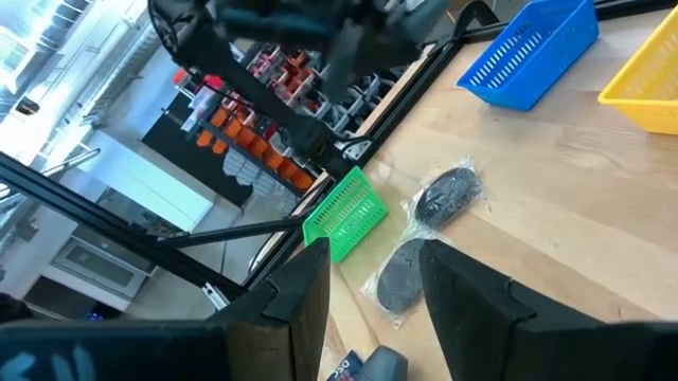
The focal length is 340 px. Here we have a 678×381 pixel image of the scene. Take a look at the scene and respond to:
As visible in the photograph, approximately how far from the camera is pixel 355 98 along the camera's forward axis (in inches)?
92.78

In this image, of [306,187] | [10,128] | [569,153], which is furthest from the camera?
[10,128]

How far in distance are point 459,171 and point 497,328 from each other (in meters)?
0.42

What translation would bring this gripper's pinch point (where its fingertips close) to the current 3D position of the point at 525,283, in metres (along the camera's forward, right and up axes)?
(0.199, 0.157, -0.062)

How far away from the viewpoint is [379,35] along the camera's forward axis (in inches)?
13.05

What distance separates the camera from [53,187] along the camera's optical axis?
0.58m

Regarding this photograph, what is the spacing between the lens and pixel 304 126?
66.5 centimetres

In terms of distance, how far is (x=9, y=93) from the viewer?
123.19 inches

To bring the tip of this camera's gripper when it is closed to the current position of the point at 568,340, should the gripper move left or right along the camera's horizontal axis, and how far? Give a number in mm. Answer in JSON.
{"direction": "right", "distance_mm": 20}

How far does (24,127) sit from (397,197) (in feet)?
14.15

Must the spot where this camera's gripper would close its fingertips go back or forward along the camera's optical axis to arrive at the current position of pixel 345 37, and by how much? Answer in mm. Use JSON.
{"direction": "forward", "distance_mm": 207}

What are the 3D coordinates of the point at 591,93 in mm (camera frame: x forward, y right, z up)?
(378, 279, 111)

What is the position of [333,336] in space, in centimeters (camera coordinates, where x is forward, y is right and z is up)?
(47.4, -1.1, -19.7)

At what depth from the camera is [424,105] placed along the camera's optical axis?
0.69 m

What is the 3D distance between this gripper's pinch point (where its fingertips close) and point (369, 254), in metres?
0.42

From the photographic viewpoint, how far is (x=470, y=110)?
1.798 ft

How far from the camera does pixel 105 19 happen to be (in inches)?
130.59

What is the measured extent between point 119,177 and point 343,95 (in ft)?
15.73

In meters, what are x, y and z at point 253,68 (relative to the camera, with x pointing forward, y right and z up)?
(2.206, -0.560, 0.808)

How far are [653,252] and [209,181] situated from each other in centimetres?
462.3

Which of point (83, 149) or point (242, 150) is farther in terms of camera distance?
point (83, 149)

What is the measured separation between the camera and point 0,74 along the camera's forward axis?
3.02m

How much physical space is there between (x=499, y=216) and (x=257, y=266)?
0.58 m

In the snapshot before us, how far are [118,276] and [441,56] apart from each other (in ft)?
18.28

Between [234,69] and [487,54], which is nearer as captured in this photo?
[487,54]

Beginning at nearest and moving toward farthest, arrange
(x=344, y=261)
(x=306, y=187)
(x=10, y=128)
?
1. (x=344, y=261)
2. (x=306, y=187)
3. (x=10, y=128)

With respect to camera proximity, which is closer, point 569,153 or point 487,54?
point 569,153
